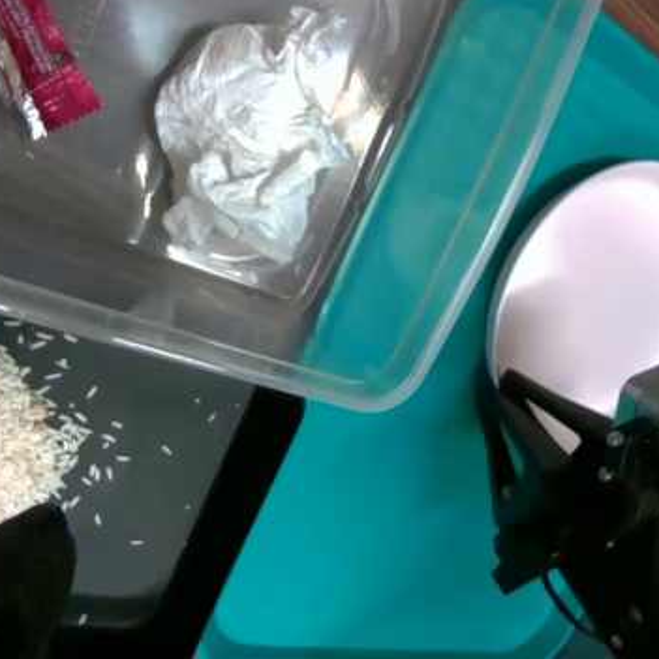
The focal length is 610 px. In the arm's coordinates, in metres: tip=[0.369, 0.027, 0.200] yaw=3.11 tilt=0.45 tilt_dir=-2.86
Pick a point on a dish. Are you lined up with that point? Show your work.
Dish: at (613, 282)
Where the gripper would land: (174, 267)
Gap right in the picture ≈ 0.265 m
Gap up in the picture ≈ -0.034 m
Picture right, in the arm's axes = (cos(yaw), sin(yaw)) = (cos(3.11), sin(3.11)) = (-1.000, 0.032)
Picture up, in the arm's axes = (-sin(yaw), cos(yaw)) = (-0.032, -1.000)
Move = gap right × picture right + gap up × picture up = 0.265 × (-1.000, 0.032) + (-0.034) × (-0.032, -1.000) = (-0.264, 0.042) m
Target = tip + move = (0.369, 0.027) + (-0.264, 0.042) = (0.105, 0.069) m
Distance to move = √((-0.264)² + 0.042²) = 0.267 m
Lined up (within 0.02 m)? 0.267 ≥ 0.02, so no
